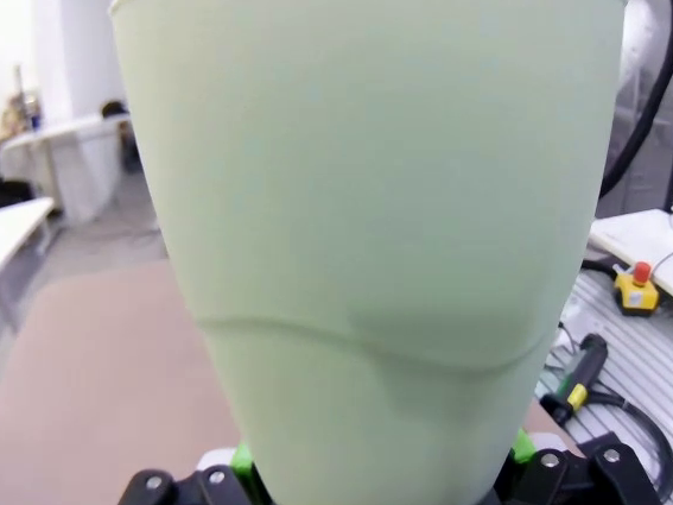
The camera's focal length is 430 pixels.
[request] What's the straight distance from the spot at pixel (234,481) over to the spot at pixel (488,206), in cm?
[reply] About 8.7 centimetres, straight-line.
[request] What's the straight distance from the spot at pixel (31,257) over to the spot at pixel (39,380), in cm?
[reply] About 298.1 centimetres, straight-line.
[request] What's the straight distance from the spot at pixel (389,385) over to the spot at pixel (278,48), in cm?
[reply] About 5.5 centimetres, straight-line.
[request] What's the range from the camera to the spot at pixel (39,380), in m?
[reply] 0.422 metres.
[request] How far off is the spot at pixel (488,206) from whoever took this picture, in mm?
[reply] About 57 millimetres from the camera.
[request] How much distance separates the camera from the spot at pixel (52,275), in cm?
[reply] 243.0 centimetres or so.
